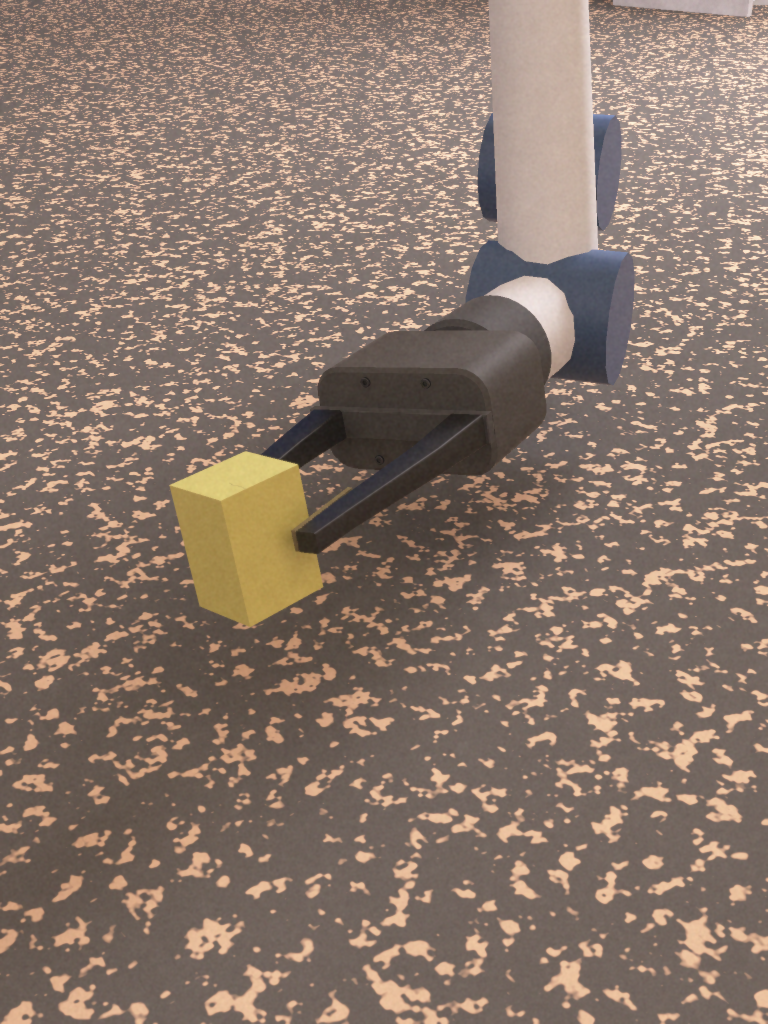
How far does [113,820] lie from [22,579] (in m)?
0.200

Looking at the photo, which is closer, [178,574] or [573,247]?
[178,574]

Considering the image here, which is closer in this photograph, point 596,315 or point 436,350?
point 436,350

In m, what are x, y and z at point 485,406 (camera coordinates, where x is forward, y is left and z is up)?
(0.605, -0.047, 0.049)

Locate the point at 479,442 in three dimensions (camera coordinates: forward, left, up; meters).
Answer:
(0.601, -0.044, 0.032)

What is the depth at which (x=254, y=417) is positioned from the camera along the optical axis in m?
0.841

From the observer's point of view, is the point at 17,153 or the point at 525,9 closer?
the point at 525,9

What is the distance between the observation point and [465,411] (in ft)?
2.000

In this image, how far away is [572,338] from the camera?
728 millimetres

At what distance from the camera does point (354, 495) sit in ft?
1.779

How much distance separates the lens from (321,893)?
472 mm

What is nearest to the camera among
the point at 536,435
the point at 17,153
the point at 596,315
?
the point at 596,315

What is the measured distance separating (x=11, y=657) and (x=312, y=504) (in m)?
0.198

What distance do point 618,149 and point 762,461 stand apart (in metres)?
0.277

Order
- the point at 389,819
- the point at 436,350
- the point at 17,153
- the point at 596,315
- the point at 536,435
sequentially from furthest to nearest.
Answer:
the point at 17,153
the point at 536,435
the point at 596,315
the point at 436,350
the point at 389,819

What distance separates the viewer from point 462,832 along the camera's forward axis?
49.8cm

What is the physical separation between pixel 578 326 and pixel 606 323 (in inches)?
0.63

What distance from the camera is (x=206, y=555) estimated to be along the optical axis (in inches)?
20.62

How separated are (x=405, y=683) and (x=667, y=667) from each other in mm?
120

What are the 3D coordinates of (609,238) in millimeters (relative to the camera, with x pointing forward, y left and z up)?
(1164, -203, 246)

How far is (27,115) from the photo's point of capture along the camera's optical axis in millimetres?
1701

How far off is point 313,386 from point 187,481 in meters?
0.368

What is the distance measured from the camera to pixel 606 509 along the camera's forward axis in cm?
72.1
